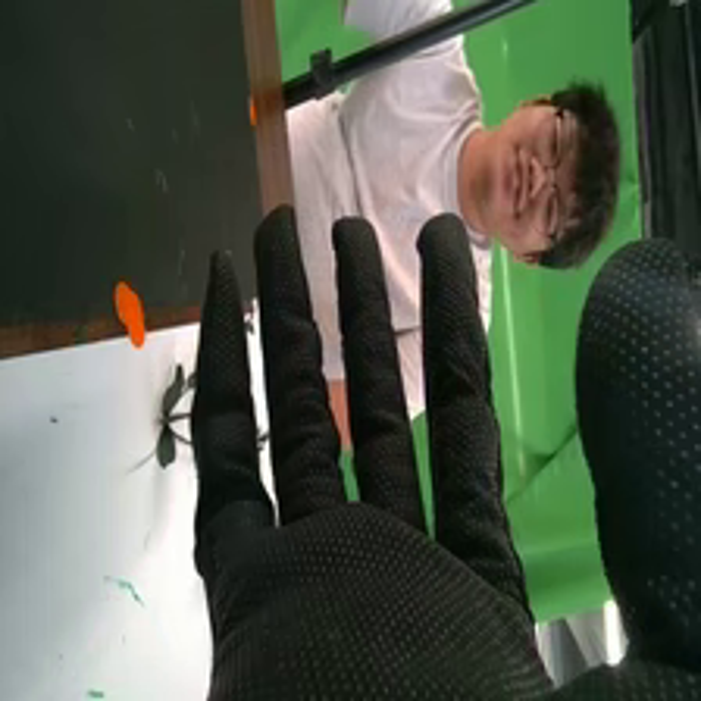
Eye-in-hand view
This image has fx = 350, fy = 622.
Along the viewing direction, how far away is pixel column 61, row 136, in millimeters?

About 159 mm

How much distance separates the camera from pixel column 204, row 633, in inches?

About 8.8 in

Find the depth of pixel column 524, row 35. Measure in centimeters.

About 139.0 cm

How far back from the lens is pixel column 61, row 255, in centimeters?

About 15.4 cm

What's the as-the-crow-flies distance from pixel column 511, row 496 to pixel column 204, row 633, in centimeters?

About 139.9 cm

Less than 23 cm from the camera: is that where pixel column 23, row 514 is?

Yes

